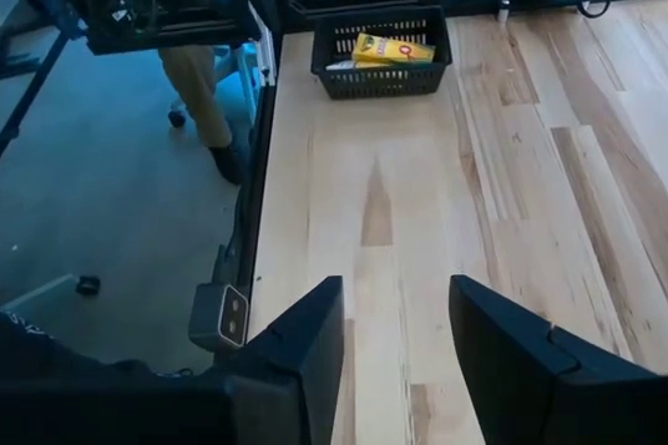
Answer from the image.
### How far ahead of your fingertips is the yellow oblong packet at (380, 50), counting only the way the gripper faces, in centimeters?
43.5 cm from the fingertips.

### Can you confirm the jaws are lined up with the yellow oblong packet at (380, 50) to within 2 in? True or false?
False

